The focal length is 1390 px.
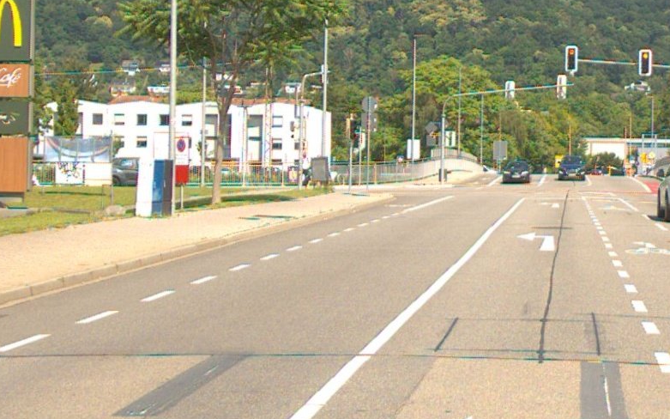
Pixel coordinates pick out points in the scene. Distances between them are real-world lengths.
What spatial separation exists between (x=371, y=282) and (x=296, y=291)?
1.38 meters

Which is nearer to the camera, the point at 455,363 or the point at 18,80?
the point at 455,363

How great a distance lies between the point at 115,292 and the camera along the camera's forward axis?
16.4 meters

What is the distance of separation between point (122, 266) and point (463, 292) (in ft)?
18.2

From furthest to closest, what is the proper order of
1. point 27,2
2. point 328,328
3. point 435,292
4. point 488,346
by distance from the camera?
point 27,2 > point 435,292 > point 328,328 > point 488,346

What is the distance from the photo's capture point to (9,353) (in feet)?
37.4

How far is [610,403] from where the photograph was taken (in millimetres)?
8678

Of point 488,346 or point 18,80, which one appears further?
point 18,80

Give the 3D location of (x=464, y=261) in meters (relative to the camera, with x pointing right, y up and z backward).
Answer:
(1.92, -0.73, -20.46)

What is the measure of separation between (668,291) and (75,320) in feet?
22.0

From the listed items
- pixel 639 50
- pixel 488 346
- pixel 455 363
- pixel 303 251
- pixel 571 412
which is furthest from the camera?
pixel 639 50

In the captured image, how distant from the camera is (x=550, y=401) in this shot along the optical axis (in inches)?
341

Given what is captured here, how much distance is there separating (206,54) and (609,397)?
3244cm

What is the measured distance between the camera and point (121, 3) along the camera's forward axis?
38.3 meters

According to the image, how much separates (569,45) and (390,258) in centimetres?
3915

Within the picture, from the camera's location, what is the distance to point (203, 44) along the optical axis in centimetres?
4029

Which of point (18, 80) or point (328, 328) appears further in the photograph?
point (18, 80)

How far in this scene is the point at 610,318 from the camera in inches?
513

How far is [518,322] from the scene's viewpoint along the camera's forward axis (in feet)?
41.4

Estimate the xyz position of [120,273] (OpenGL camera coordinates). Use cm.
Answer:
(-287, -82, -1906)

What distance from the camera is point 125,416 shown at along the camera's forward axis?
8.50m

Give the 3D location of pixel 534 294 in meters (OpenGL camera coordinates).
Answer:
(2.20, -0.90, -15.22)

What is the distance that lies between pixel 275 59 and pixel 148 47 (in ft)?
13.9
